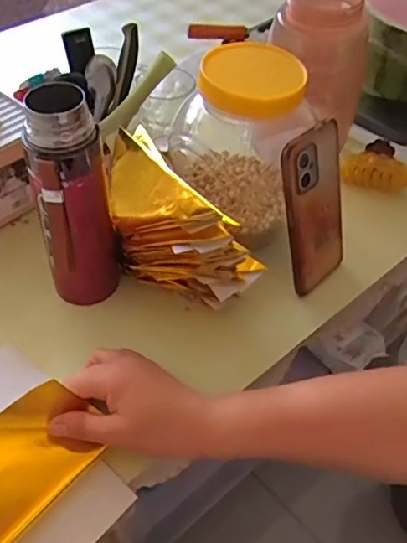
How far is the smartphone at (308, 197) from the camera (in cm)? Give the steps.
Edges: (309, 129), (314, 288)
True size parallel to the image plane ~ 15.4 cm
Apparent size = sqrt((314 - 309)**2 + (288 - 129)**2) = 159 px
Focal length ~ 530 px
Depth = focal length * true size / apparent size = 530 * 15.4 / 159 = 51.3 cm
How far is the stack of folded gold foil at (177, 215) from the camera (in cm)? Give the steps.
Edges: (115, 138), (255, 280)
True size parallel to the image plane ~ 19.8 cm
Apparent size = sqrt((255 - 115)**2 + (280 - 138)**2) = 199 px
Depth = focal length * true size / apparent size = 530 * 19.8 / 199 = 52.7 cm
